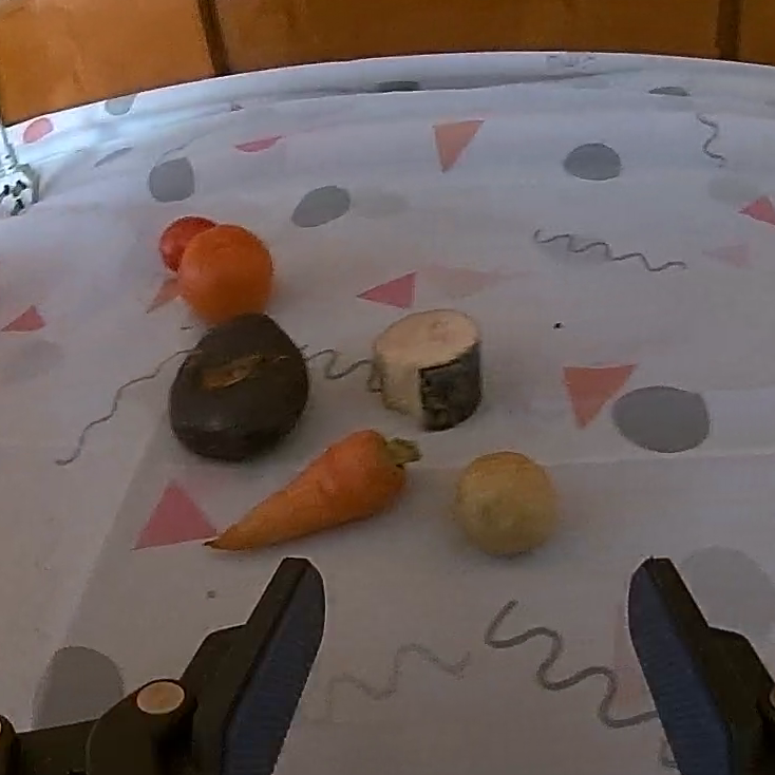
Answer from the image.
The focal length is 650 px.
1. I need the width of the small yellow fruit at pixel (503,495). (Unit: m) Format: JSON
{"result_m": 0.025}
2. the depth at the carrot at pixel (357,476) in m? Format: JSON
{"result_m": 0.166}
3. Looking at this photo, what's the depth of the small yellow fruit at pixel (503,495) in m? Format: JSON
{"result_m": 0.156}
